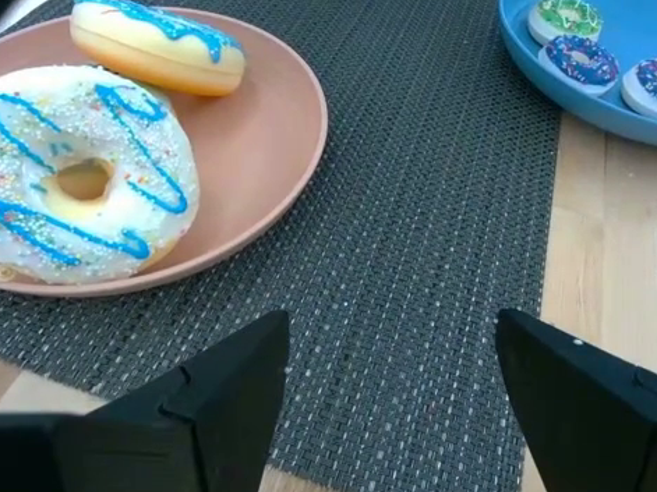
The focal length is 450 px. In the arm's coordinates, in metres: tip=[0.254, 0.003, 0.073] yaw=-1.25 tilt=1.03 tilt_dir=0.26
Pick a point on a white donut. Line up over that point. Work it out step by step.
White donut: at (60, 174)
Going straight down, the gripper lands at: (365, 424)
Offset right in the picture ≈ -0.113 m
Offset up in the picture ≈ 0.066 m
Picture right, in the arm's axes = (cos(yaw), sin(yaw)) = (cos(-1.25), sin(-1.25)) = (0.315, -0.949)
Picture up, in the arm's axes = (-sin(yaw), cos(yaw)) = (0.949, 0.315)
Move = offset right × picture right + offset up × picture up = -0.113 × (0.315, -0.949) + 0.066 × (0.949, 0.315) = (0.027, 0.128) m
Target = tip + move = (0.254, 0.003) + (0.027, 0.128) = (0.281, 0.131) m
Length of the move = √(0.027² + 0.128²) = 0.131 m
Lined up already (within 0.02 m)? 0.131 ≥ 0.02, so no
